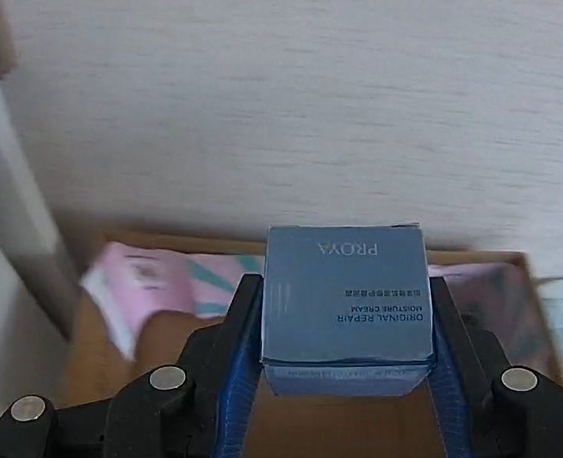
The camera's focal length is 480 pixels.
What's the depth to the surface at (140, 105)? 0.246 metres
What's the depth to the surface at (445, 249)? 0.356 metres
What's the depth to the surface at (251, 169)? 0.290 metres
